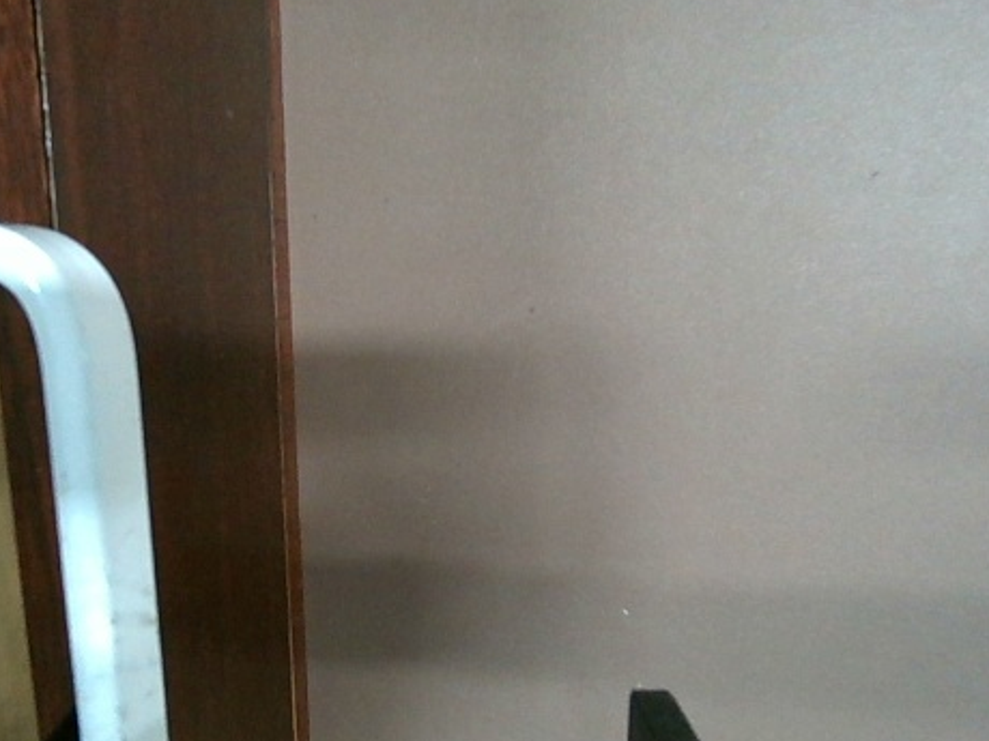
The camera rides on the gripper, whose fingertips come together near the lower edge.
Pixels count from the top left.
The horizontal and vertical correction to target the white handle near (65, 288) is 4.1 cm to the left and 8.5 cm up.
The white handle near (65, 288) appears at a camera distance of 11.6 cm.
